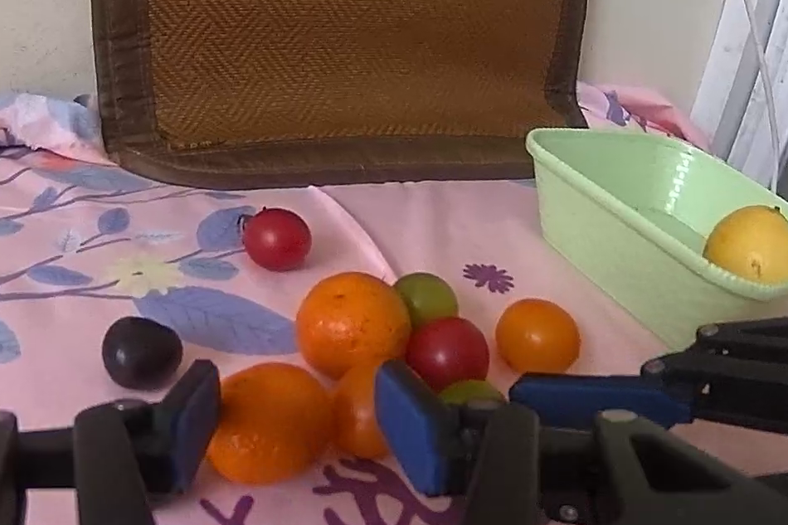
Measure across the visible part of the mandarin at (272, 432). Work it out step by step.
Actual size ≈ 3.5 cm
Endpoints: (261, 485), (288, 363)
Apparent size = √((288 − 261)² + (485 − 363)²) = 125 px
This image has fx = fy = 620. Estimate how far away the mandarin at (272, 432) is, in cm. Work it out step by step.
Distance from the camera = focal length × actual size ÷ apparent size = 620 × 3.5 ÷ 125 = 17.4 cm
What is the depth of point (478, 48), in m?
0.452
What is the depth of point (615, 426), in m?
0.091
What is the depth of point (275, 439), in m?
0.158
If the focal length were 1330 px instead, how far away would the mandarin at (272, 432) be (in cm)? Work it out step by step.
Distance from the camera = focal length × actual size ÷ apparent size = 1330 × 3.5 ÷ 125 = 37.2 cm
